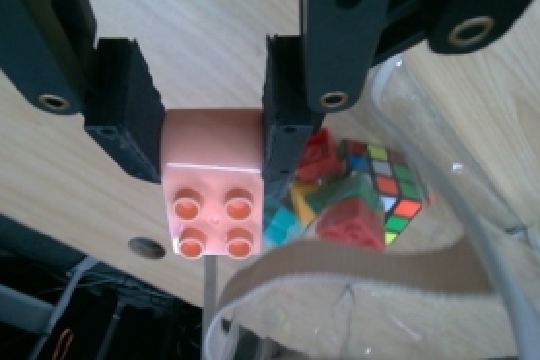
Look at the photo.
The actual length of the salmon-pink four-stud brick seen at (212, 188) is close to 4.3 cm.
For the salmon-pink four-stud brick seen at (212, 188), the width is 2.7 cm.
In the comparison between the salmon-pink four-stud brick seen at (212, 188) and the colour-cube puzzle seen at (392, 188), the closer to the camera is the salmon-pink four-stud brick.
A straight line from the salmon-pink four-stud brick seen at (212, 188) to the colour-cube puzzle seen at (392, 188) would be 18.6 cm long.
